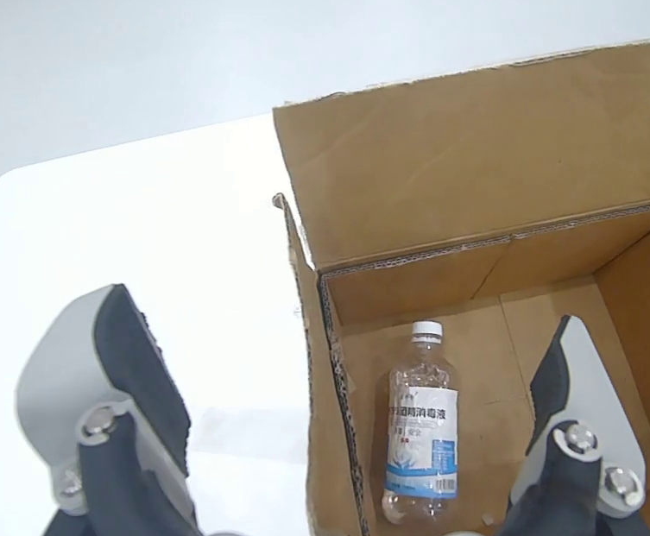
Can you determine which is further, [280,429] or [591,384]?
[280,429]

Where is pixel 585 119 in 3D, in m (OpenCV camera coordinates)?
(0.162, -0.093, 0.250)

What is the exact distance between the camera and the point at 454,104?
0.769 feet

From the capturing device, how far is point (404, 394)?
0.36 metres

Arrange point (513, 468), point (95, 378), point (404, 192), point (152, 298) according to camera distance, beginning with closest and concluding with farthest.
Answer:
point (95, 378), point (404, 192), point (513, 468), point (152, 298)

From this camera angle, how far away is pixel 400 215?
0.29m

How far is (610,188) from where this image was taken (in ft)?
0.94

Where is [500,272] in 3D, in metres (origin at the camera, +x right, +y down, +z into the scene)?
(0.162, 0.004, 0.373)

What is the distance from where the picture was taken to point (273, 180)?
531mm

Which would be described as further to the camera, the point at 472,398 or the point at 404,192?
the point at 472,398

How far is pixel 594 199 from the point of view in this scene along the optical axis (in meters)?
0.29

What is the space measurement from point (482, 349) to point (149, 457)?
15.82 inches

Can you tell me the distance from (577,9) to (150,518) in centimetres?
188.1

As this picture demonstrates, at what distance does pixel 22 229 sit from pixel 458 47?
136.8 centimetres

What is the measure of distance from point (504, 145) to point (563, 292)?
0.26m

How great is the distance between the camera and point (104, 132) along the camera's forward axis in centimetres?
138.0

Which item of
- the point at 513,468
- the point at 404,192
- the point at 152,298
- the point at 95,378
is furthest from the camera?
the point at 152,298

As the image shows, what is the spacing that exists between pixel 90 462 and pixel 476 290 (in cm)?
39.6

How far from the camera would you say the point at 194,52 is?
147.1cm

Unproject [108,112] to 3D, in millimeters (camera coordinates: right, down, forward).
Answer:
(-712, -510, 1407)

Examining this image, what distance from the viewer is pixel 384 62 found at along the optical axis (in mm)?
1384

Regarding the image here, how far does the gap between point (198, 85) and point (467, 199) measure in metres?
1.36

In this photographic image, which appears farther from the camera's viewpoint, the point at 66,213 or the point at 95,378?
the point at 66,213
